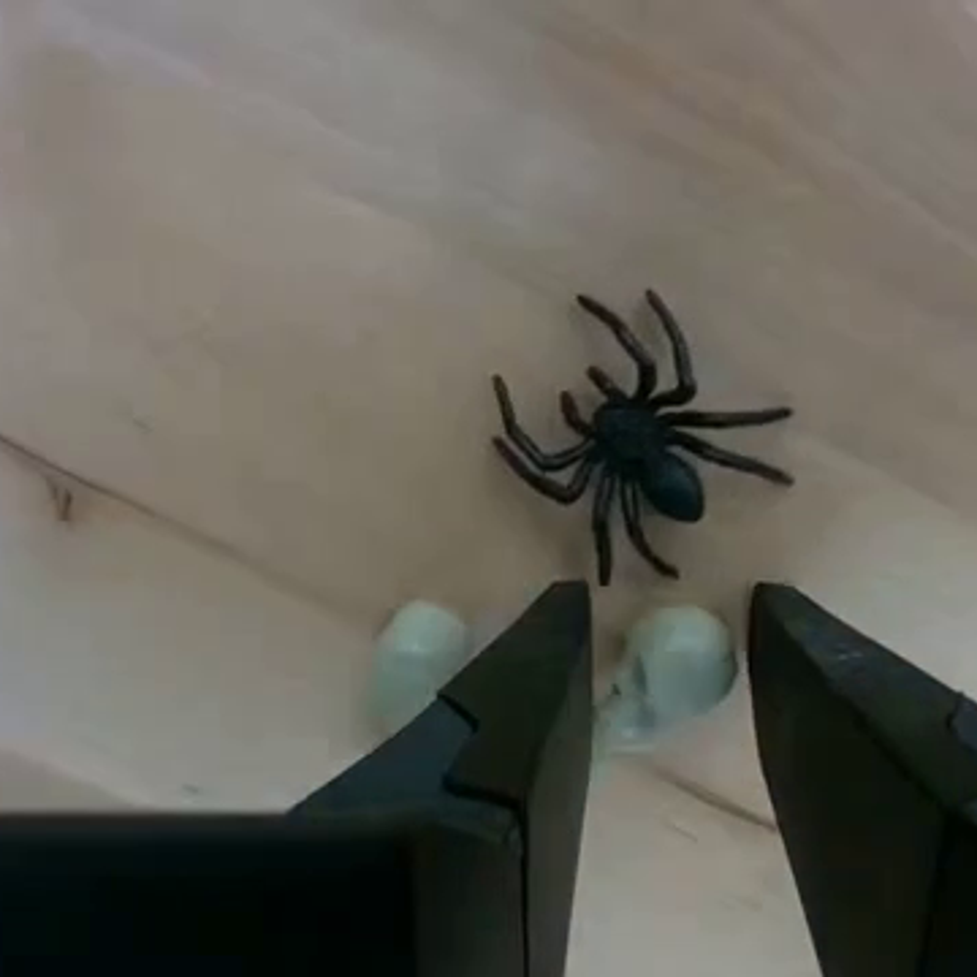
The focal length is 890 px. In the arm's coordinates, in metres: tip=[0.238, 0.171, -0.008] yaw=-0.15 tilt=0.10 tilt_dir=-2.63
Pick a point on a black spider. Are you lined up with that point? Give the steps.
Black spider: pixel (641, 446)
Going straight down, the gripper lands at: (690, 631)
Error right in the image ≈ -0.007 m
Error up in the image ≈ 0.025 m
Image right, in the arm's axes = (cos(yaw), sin(yaw)) = (cos(-0.15), sin(-0.15)) = (0.989, -0.149)
Image up, in the arm's axes = (-sin(yaw), cos(yaw)) = (0.149, 0.989)
Move = error right · image right + error up · image up = -0.007 · (0.989, -0.149) + 0.025 · (0.149, 0.989) = (-0.003, 0.026) m
Goal = tip + move = (0.238, 0.171) + (-0.003, 0.026) = (0.235, 0.197) m
Distance to move = √((-0.003)² + 0.026²) = 0.026 m
Lined up (within 0.02 m)? 0.026 ≥ 0.02, so no
